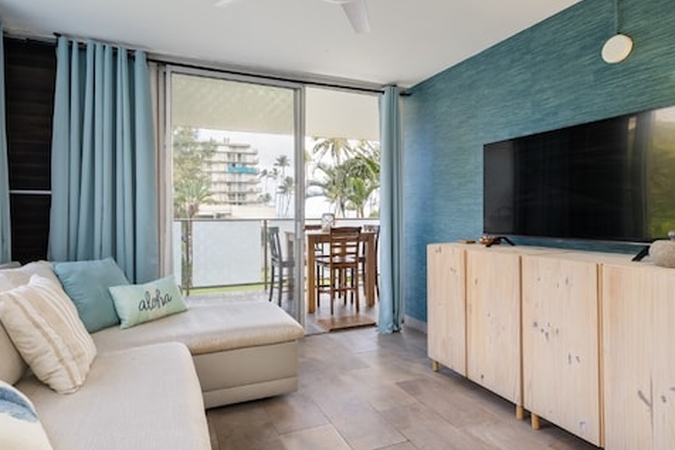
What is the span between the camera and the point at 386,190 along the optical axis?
3.90 m

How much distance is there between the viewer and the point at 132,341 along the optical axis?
2167 mm

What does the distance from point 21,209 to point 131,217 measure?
75 cm

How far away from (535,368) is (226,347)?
67.4 inches

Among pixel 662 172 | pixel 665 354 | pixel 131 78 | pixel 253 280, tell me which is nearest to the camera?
pixel 665 354

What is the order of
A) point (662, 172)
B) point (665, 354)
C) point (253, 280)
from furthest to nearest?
1. point (253, 280)
2. point (662, 172)
3. point (665, 354)

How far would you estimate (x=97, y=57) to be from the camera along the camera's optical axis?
285cm

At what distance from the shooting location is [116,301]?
95.0 inches

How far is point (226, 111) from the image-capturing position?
3.51 meters

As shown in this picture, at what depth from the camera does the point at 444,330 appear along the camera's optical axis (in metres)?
2.85

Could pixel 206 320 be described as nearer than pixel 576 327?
No

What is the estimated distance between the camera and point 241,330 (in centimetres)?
237

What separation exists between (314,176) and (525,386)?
5893 millimetres

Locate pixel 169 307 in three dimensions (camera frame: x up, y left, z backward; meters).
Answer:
(-0.54, 1.12, -2.60)

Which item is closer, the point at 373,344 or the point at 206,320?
the point at 206,320

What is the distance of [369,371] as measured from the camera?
9.61 feet

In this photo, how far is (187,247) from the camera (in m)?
3.45

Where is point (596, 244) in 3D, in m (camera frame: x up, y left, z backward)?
(-0.12, -1.55, -2.44)

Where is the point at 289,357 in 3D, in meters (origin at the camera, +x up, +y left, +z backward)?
(-0.82, 0.30, -2.47)

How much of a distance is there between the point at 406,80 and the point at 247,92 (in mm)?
1540

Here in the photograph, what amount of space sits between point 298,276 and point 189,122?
1.70 metres

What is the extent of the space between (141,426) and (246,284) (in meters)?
2.50
